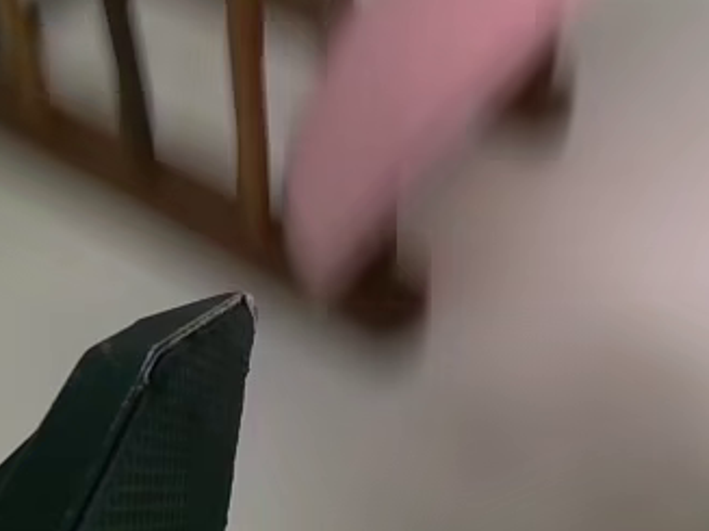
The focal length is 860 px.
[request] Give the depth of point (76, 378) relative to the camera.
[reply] 7.6 cm.
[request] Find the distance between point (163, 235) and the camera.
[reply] 24.8 cm.
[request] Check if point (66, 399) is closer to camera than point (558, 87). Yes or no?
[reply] Yes.
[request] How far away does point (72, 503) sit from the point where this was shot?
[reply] 6.4 cm.
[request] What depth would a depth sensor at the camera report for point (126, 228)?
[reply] 25.1 cm.
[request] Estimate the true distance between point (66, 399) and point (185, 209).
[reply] 16.6 cm.
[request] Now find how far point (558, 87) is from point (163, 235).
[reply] 13.5 cm.
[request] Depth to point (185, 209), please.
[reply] 23.7 cm.
